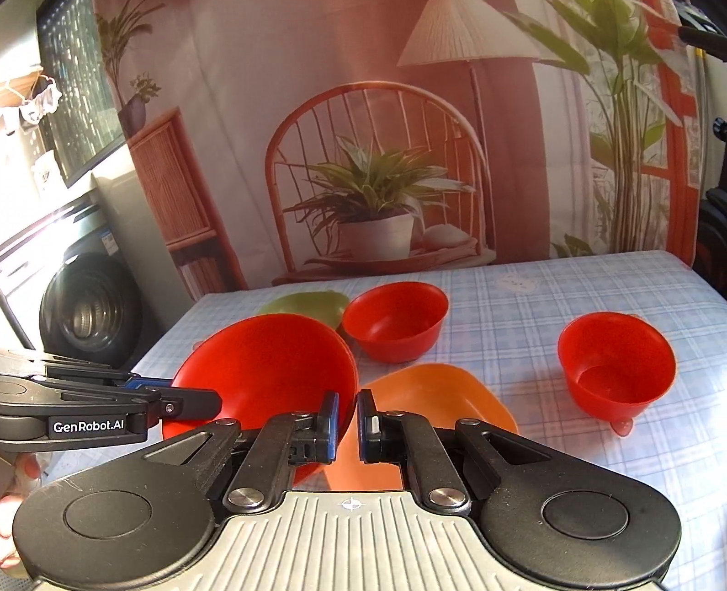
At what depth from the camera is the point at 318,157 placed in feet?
1.887

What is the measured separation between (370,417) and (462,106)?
54.3 cm

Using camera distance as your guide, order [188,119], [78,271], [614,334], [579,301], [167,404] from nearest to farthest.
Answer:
[167,404], [614,334], [579,301], [188,119], [78,271]

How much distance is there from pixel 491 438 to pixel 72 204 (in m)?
1.596

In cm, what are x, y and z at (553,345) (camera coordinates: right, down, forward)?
(20.4, 5.0, 32.3)

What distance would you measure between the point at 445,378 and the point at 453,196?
1.274ft

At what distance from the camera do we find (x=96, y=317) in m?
1.079

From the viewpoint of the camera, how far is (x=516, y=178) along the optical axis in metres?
0.536

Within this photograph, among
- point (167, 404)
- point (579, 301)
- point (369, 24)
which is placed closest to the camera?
point (167, 404)

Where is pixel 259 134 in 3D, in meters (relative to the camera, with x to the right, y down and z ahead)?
(-0.190, -0.302, 0.567)

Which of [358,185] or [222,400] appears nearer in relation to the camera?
[222,400]

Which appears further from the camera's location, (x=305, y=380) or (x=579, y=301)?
(x=579, y=301)

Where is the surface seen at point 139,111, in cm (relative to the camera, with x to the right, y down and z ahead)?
(-48.8, -41.9, 55.4)

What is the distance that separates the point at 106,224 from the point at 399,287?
139.9 centimetres

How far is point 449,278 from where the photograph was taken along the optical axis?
505 mm

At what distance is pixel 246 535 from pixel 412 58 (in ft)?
1.960

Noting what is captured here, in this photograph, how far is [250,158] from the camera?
23.46 inches

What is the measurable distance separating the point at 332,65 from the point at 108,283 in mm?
1239

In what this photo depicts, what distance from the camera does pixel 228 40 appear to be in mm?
468

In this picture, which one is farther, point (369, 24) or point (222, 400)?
point (369, 24)

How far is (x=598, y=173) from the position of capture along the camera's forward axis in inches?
19.00

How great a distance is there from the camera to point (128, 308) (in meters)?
1.191

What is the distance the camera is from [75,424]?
13.2cm
